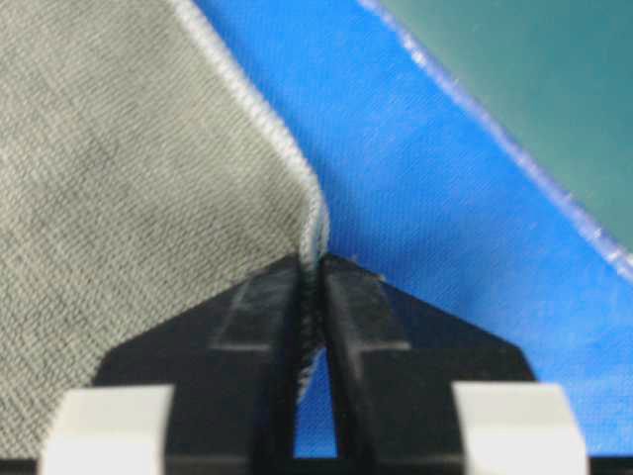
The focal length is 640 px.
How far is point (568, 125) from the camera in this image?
16.5cm

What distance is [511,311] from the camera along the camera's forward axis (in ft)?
0.57

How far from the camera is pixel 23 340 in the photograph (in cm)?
17.0

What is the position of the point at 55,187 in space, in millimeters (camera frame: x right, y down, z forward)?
(-71, -16, 177)

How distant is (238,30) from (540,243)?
0.10 metres

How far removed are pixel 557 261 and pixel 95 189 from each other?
0.422ft

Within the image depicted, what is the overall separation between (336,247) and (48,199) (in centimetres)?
8.0

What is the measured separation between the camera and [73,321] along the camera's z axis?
171 millimetres

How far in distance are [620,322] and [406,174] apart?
0.232ft

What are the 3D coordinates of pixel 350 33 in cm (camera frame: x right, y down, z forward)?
(1.1, -5.9, 17.9)

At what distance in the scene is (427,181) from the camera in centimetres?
17.6

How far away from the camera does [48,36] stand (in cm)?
18.5

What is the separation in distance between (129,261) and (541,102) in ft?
0.38

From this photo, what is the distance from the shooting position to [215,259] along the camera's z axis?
6.94 inches

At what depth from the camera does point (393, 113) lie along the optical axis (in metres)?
0.18

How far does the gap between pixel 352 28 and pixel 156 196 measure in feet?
0.23

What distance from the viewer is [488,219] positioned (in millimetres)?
176

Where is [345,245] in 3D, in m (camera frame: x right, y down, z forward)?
(0.009, 0.000, 0.174)
